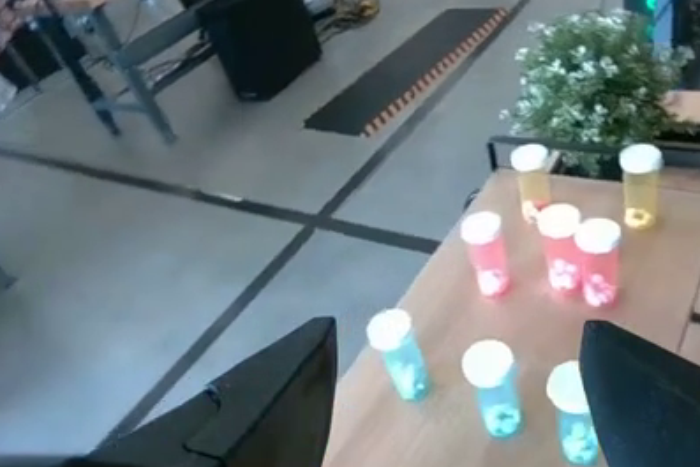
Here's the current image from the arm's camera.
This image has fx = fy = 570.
Does a 0.19 m forward stroke of the gripper leave the fingertips short of the pink bottle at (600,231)?
[A] No
[B] Yes
[B]
Should the pink bottle go left or right, in this view, to end up in line with the gripper?
[A] right
[B] left
[B]
